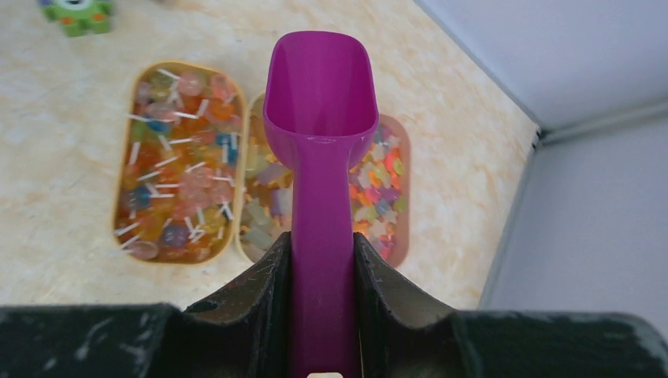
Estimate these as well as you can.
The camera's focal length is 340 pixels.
(1) What's the camera's distance to the spot at (358, 277), in mm?
Solution: approximately 105 mm
(2) the depth at the spot at (599, 273), in mm?
Solution: approximately 447 mm
(3) Is the spot at (190, 88) or is the spot at (591, 323) the farther one from the camera?
Solution: the spot at (190, 88)
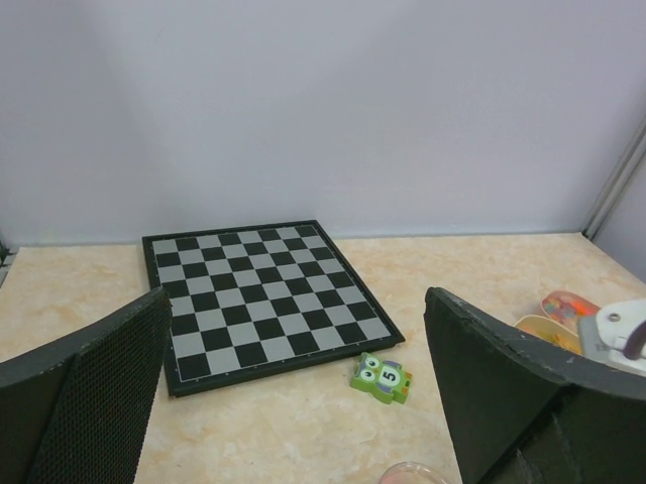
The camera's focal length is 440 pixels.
(4) What's the camera's distance to the spot at (113, 443), in mm?
Solution: approximately 99 mm
(5) the depth at the spot at (320, 338), in mm?
Solution: approximately 584 mm
(6) Is the spot at (405, 92) or is the spot at (48, 372) the farther one from the camera?
Solution: the spot at (405, 92)
